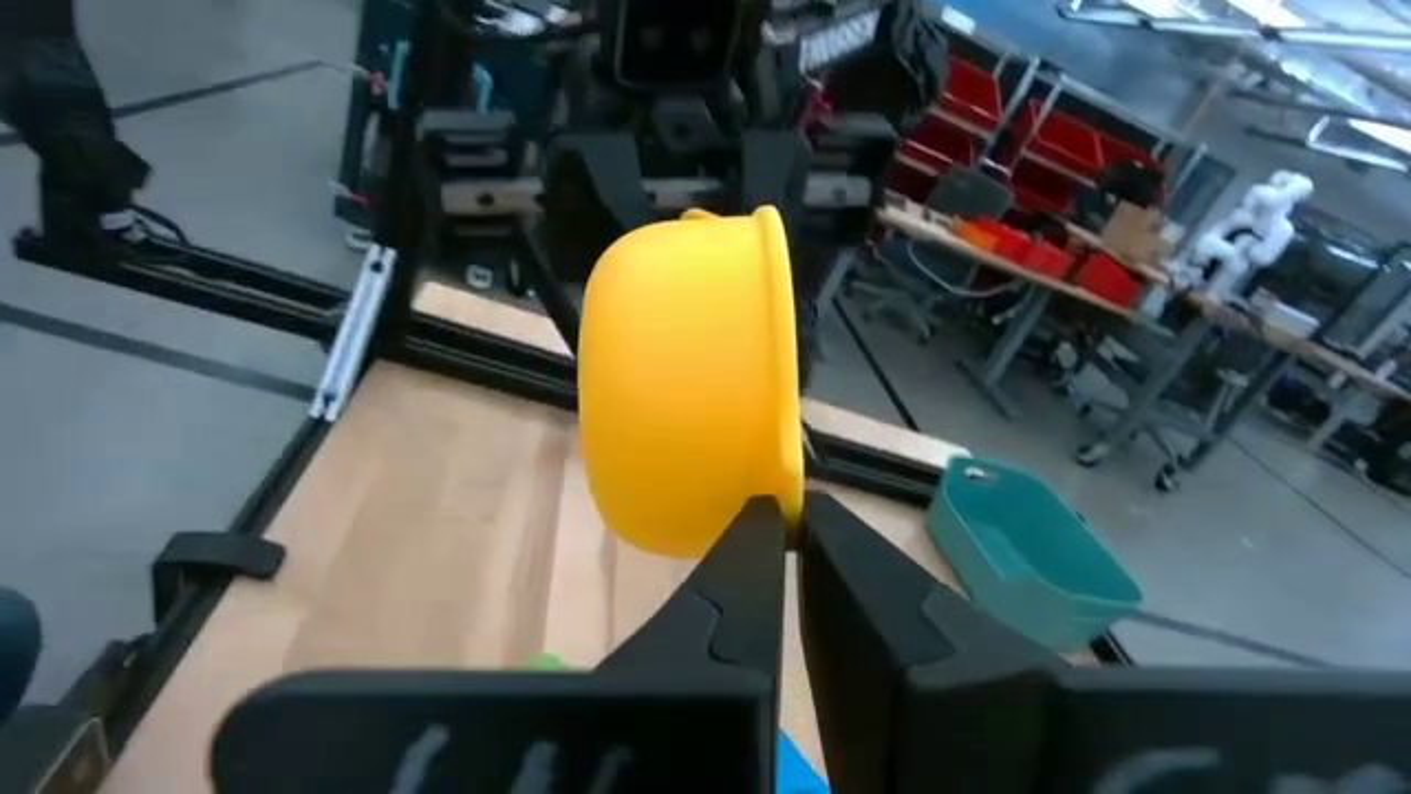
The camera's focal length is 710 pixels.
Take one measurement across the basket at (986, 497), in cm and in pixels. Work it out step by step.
Physical size ≈ 20.0 cm
Opposite edges: (944, 477), (1099, 632)
Apparent size = √((1099 − 944)² + (632 − 477)²) = 219 px
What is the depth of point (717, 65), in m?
0.268
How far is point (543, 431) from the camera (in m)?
0.638
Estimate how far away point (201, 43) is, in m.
3.663
